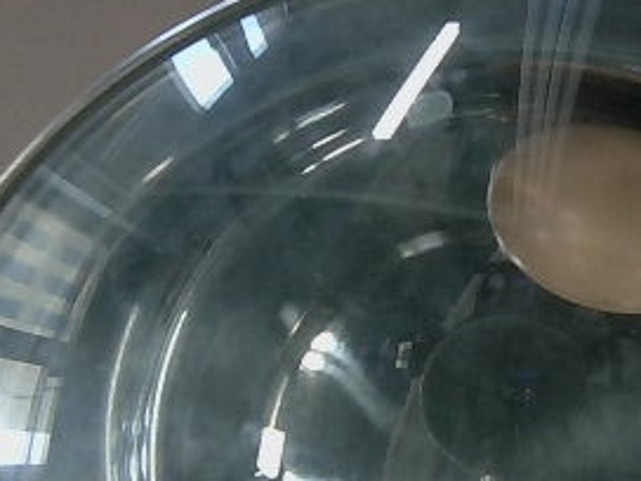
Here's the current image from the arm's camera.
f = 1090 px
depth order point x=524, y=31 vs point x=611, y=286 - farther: point x=611, y=286
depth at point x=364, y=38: 211 mm
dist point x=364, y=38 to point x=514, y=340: 104 mm
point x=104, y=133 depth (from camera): 211 mm
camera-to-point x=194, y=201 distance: 234 mm
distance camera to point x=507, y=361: 283 mm
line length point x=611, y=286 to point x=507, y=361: 46 mm
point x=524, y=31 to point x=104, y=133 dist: 82 mm
